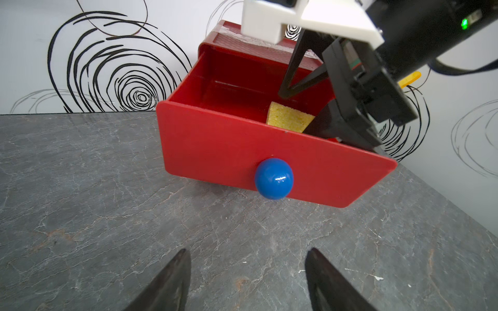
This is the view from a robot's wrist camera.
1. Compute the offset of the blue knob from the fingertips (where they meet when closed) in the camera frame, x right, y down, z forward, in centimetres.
(2.0, -3.6, 3.4)
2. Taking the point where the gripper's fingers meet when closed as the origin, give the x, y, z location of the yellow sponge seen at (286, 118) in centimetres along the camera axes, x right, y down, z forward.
(5.1, -9.8, 13.6)
